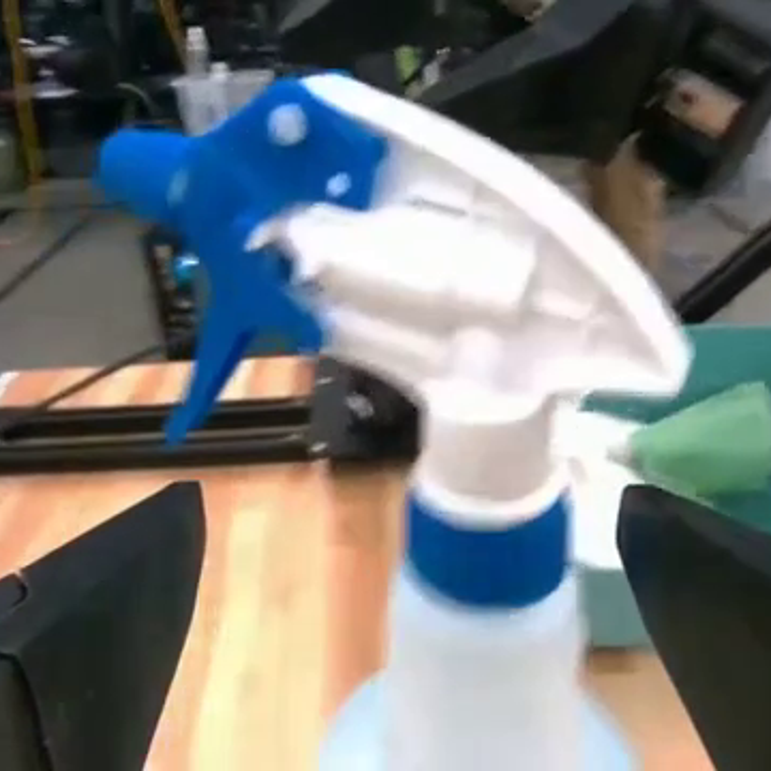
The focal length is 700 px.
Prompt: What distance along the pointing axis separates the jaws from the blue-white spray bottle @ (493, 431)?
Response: 0.6 cm or so.

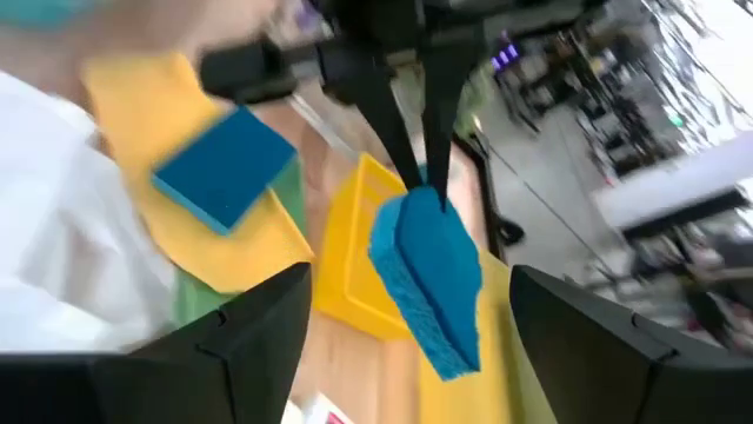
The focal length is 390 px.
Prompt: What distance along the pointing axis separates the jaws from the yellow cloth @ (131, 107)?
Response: 18.0 cm or so.

